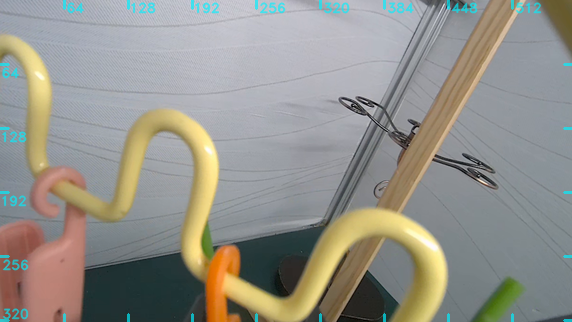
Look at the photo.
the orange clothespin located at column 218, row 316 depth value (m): 0.078
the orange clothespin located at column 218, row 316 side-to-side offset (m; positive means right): -0.010
